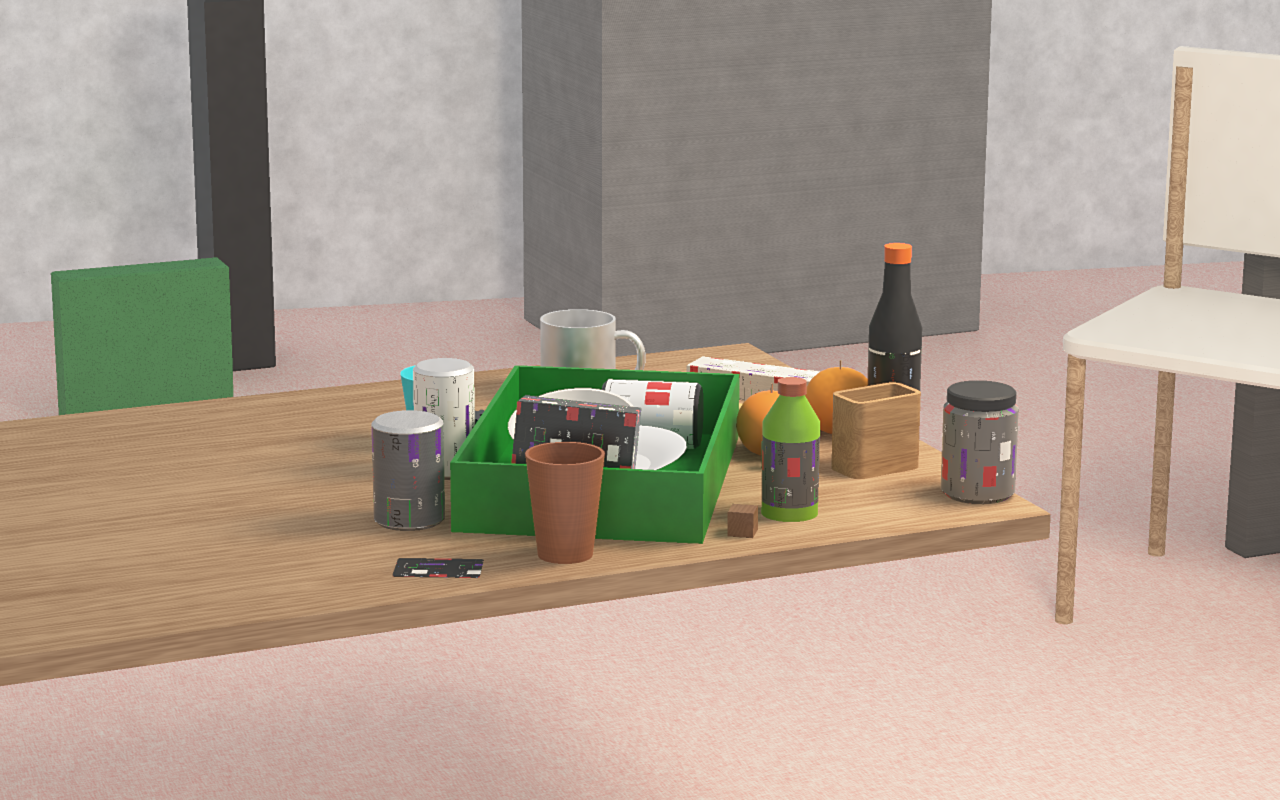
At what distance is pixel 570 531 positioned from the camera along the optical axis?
272.4cm

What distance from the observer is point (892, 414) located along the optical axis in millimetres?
3008

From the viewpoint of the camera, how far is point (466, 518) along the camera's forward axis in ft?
9.264

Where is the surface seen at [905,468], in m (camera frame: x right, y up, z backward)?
(0.293, -0.076, -3.036)

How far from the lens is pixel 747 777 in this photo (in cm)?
372.1

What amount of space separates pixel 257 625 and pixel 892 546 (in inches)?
26.41

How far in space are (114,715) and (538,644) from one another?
659 millimetres

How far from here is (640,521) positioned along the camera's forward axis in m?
2.800

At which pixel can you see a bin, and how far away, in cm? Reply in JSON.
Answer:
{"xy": [875, 430], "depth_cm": 300.1}

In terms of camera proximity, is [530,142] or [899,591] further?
[530,142]

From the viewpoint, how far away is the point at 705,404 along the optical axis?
10.330 feet

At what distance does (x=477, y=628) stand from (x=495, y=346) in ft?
5.561

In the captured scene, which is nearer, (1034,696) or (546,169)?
(1034,696)

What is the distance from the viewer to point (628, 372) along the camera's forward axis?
3150 mm

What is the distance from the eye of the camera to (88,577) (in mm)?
2694

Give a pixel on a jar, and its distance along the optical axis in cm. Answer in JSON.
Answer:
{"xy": [979, 442], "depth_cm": 290.1}

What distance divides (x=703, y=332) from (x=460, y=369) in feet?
9.220

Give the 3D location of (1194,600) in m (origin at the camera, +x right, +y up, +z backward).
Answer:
(0.885, -0.320, -4.394)

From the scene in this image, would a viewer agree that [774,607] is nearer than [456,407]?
No
